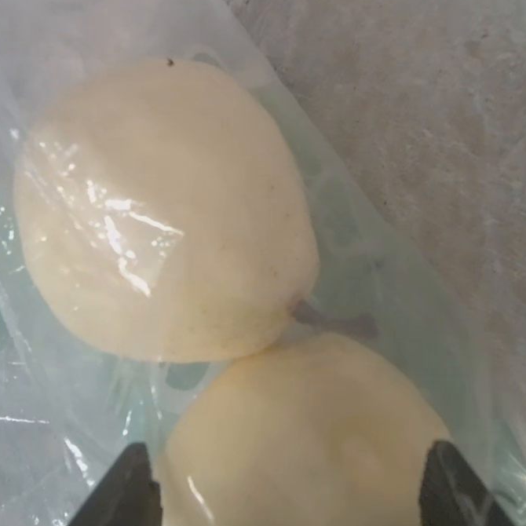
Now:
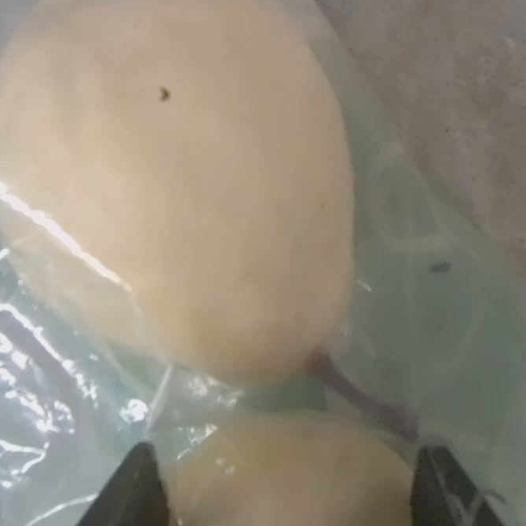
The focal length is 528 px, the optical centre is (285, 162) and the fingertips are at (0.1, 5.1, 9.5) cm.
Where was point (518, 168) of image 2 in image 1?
[440, 233]
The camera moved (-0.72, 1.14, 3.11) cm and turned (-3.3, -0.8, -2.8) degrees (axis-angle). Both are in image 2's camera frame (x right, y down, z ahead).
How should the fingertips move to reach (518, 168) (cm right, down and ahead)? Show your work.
In image 1: (440, 233)
Lens distortion: small
Without the rotation = (440, 233) rotated by (3.3, 0.8, 2.8) degrees = (444, 210)
Shift in x = 444 - 518 = -74 px
Pixels from centre = 444 - 285 = 159 px
Depth = (focal length × move right - pixels from centre × move ahead) / shift = (528 × (-0.72) - 159 × 3.11) / (-74) = (-380.16 - 494.49) / (-74) = -874.65 / (-74) = 11.8 cm
Right of the camera = (x - centre x) × depth / focal length = (518 - 285) × 11.8 / 528 = 5.2 cm
Down from the camera = (y - centre y) × depth / focal length = (168 - 162) × 11.8 / 528 = 0.1 cm
From the fingertips = (right, down, depth) - fingertips = (5.2, 0.1, 11.8) - (0.1, 5.1, 9.5) = (5.1, -5.0, 2.3) cm
Is that point where the fingertips would close? no
